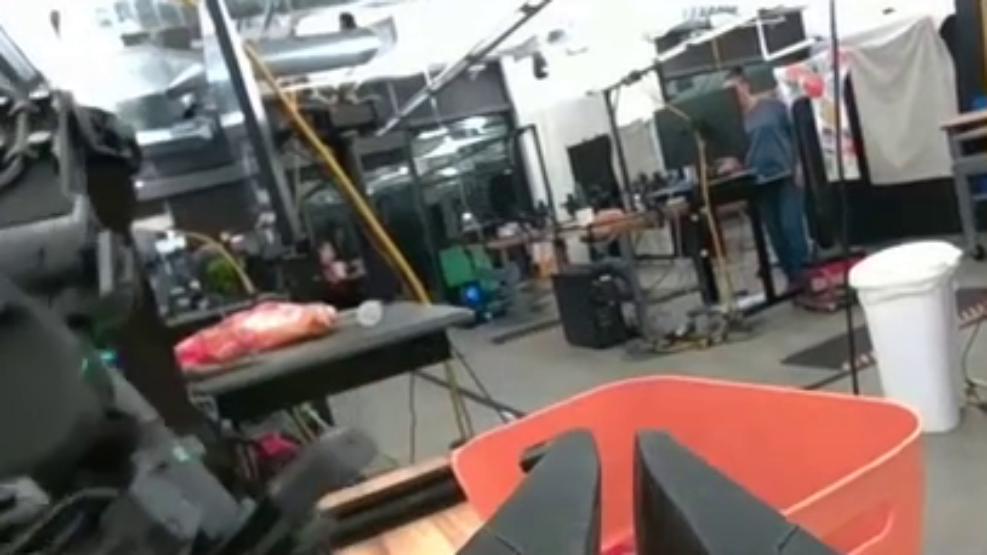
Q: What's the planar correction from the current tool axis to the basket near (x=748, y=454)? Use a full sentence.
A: The sideways and vertical offset from the gripper's axis to the basket near (x=748, y=454) is 12 cm right and 21 cm down.
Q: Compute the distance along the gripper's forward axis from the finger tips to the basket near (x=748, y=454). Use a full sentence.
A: Moving straight along its axis, the tool tip reaches the level of the basket near (x=748, y=454) after 36 cm.
